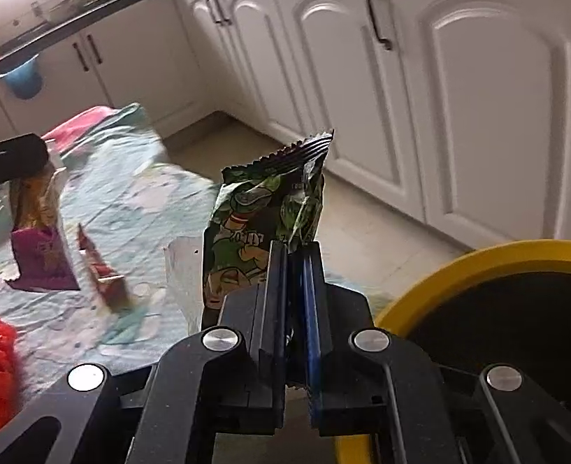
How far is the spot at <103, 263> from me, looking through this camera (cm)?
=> 38.8 cm
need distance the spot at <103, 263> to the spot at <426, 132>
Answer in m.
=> 0.621 m
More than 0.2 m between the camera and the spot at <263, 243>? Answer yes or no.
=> no
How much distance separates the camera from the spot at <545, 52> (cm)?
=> 44.7 cm
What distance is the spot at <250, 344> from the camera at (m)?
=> 0.088 m
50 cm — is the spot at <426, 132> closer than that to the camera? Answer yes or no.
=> no
